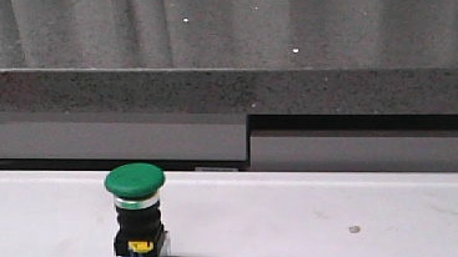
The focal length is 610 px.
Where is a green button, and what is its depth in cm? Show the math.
Location: (136, 180)
Opposite edges: (105, 181), (164, 181)
Size in pixels = 164 - 105 = 59 px
Actual size ≈ 3.7 cm
Depth = focal length × actual size / size in pixels = 610 × 3.7 / 59 = 38.3 cm
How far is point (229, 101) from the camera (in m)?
0.514
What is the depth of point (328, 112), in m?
0.509
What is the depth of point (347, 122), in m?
0.539
